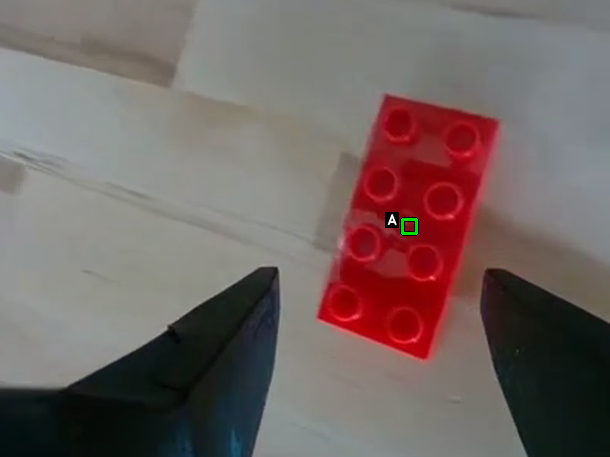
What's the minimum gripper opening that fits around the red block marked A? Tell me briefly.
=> 1.2 inches wide.
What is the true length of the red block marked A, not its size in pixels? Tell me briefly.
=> Maybe 2.4 inches.
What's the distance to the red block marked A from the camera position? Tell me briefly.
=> About 5.0 inches.
